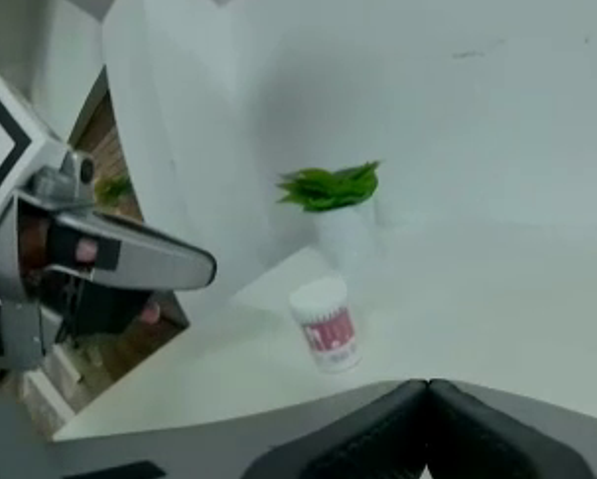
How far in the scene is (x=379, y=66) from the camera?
46.2 centimetres

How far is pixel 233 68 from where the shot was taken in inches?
28.75

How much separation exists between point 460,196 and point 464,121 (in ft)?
0.415

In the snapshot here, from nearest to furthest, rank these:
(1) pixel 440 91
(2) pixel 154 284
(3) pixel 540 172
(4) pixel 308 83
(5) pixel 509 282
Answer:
(2) pixel 154 284 → (5) pixel 509 282 → (3) pixel 540 172 → (1) pixel 440 91 → (4) pixel 308 83

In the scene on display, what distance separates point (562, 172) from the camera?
0.309m

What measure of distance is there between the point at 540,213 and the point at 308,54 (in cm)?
52.8

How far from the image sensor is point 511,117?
339 mm

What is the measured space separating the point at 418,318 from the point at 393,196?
300 millimetres

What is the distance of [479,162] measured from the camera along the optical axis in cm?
39.9

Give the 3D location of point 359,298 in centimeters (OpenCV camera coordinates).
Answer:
(7.4, 7.5, 37.3)

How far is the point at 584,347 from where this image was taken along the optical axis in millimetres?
162

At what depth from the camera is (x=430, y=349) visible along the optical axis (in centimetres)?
25.0

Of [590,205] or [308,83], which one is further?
[308,83]

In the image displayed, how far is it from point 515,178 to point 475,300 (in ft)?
0.760

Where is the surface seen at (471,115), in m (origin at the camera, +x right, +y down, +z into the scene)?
(0.250, -0.198, 0.381)

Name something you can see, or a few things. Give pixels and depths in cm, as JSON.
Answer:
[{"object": "pink label", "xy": [328, 326], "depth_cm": 25.3}]

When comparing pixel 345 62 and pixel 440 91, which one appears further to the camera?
pixel 345 62

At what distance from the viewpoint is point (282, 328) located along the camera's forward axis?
1.221 ft
